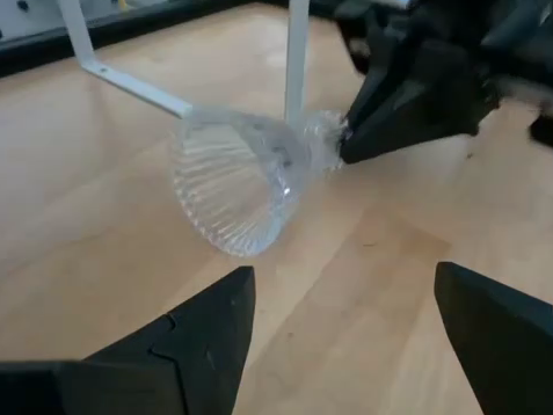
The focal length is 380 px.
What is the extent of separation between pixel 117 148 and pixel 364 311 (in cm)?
18.1

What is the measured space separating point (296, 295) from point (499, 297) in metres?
0.10

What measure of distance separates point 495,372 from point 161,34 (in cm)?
41.1

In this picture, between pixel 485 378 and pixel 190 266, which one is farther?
pixel 190 266

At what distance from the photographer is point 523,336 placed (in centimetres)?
6.5

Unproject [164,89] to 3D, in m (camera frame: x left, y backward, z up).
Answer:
(0.088, -0.305, 0.093)

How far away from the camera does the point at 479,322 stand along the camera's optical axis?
0.08m

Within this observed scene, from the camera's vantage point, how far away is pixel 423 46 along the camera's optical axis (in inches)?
7.28

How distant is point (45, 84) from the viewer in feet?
1.00

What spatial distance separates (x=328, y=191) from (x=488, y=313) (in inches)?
5.89

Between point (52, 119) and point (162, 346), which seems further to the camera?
point (52, 119)

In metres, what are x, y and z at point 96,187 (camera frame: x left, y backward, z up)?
(0.100, -0.217, 0.011)

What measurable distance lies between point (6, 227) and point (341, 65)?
0.29 m

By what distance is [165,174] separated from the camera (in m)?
0.23

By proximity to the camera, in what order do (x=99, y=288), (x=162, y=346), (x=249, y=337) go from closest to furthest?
(x=162, y=346), (x=249, y=337), (x=99, y=288)

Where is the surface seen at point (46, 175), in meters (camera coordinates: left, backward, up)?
(0.130, -0.224, 0.018)

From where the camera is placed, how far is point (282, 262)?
182mm

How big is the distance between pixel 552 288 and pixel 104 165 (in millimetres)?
254

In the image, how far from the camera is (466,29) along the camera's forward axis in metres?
0.19

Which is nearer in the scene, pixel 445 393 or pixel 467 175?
pixel 445 393

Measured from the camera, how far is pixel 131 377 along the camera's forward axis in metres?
0.05

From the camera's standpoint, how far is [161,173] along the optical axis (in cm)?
22.9

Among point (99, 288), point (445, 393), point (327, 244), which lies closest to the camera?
point (445, 393)
